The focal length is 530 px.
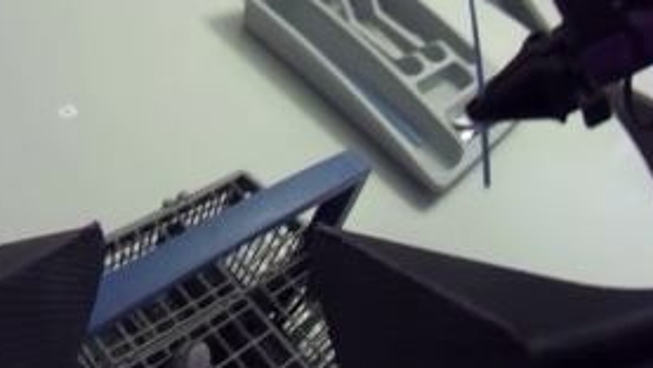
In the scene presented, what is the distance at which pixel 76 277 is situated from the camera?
0.09m

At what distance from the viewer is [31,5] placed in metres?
0.57

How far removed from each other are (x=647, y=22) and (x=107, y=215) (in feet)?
1.56

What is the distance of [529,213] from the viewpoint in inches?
25.01

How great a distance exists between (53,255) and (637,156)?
96.9cm

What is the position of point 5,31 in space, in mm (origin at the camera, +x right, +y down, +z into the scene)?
(-374, -174, 527)

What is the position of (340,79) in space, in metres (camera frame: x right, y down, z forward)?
(0.017, -0.116, 0.590)

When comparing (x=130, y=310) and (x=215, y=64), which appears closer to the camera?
(x=130, y=310)

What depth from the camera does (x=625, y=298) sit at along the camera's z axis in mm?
53

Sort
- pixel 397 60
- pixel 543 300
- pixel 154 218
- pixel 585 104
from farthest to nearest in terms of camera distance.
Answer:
pixel 397 60 → pixel 585 104 → pixel 154 218 → pixel 543 300

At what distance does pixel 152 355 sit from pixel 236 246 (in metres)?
0.10

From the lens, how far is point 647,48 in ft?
1.17

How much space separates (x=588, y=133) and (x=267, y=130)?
559mm

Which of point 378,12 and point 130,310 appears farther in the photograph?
point 378,12

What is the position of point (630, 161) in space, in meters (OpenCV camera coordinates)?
(0.526, -0.017, 0.813)

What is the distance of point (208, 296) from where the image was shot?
30.1 centimetres

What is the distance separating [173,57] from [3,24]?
216 mm

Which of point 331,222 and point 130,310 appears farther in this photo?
point 331,222

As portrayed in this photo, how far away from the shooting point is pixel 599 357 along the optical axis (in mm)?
46

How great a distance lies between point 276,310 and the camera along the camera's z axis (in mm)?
314

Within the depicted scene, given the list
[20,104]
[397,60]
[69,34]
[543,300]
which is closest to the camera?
[543,300]

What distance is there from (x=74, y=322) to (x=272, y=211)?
0.14m

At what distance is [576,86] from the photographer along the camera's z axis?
352 millimetres
